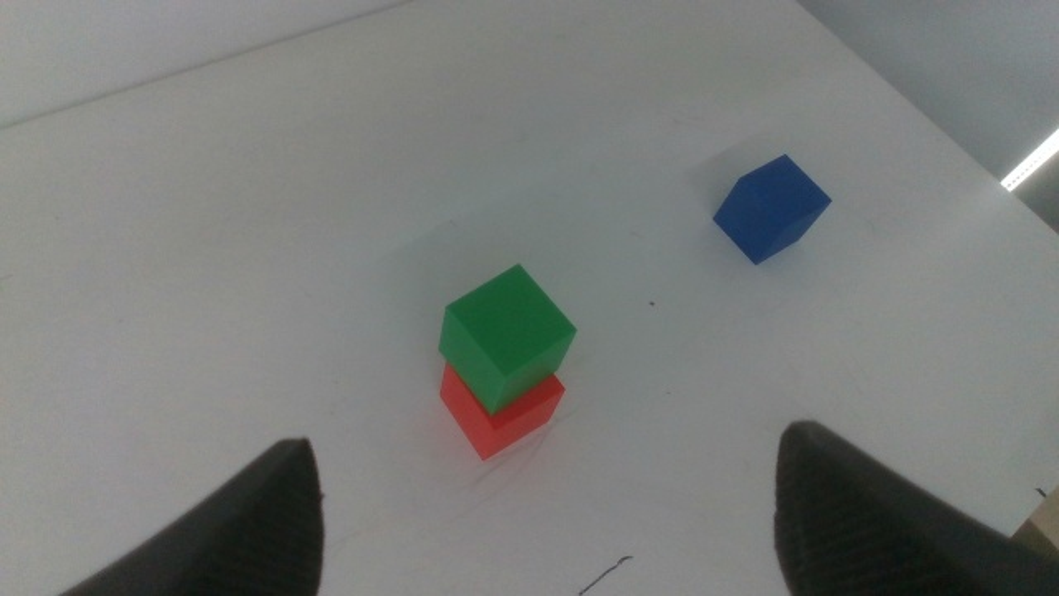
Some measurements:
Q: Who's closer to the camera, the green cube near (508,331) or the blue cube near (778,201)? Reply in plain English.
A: Of the two, the green cube near (508,331) and the blue cube near (778,201), the one nearest the camera is the green cube.
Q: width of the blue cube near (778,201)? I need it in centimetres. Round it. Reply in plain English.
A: Side to side, the width of the blue cube near (778,201) is about 7 centimetres.
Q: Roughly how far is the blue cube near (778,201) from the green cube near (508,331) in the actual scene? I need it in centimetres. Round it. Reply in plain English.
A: The straight-line distance between the blue cube near (778,201) and the green cube near (508,331) is 26 centimetres.
